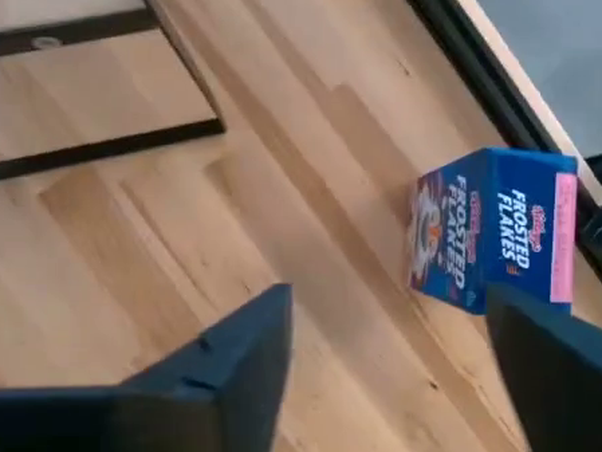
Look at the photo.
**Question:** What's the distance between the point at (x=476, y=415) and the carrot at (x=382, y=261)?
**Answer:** This image doesn't seem to have a carrot in it.

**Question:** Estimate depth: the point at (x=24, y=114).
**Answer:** 292 millimeters.

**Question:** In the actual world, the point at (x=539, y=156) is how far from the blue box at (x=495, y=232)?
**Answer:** 39 millimeters.

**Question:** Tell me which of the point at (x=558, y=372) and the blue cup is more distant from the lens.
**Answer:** The camera can't see the blue cup from here.

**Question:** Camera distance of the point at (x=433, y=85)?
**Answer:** 296 millimeters.

